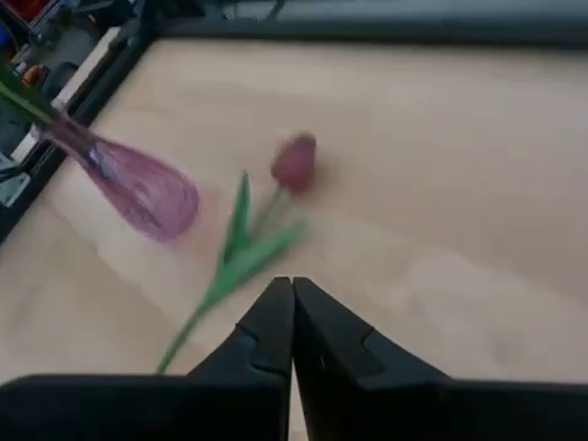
Need depth of point [139, 183] from the camera. Give it in cm. Roughly is fine.
32 cm
Can you tell if point [474, 261] is more than 40 cm away from the camera? (yes/no)
No
Can you tell me which is farther away, point [98, 58] or point [205, 189]?
Point [98, 58]
Measure how far point [139, 183] and point [83, 350] are from each other. Give it in cm. Roughly is fine.
17 cm
I need the actual distance from point [310, 397] to point [474, 261], not the on-screen one. Give it in cm. Roughly is fine.
19 cm
